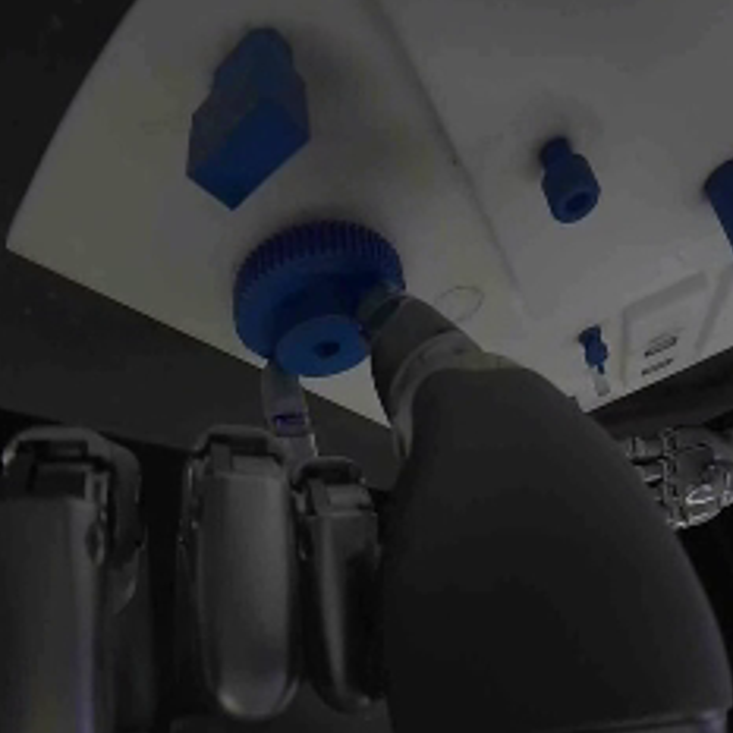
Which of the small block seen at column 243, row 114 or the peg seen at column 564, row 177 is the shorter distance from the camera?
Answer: The small block.
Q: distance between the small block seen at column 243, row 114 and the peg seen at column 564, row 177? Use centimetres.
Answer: 7.3 centimetres.
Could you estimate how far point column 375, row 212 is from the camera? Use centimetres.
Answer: 12.8 centimetres.
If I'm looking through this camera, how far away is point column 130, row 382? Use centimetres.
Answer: 18.7 centimetres.
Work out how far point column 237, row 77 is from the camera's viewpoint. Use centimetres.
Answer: 7.4 centimetres.
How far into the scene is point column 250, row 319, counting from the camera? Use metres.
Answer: 0.134 metres.
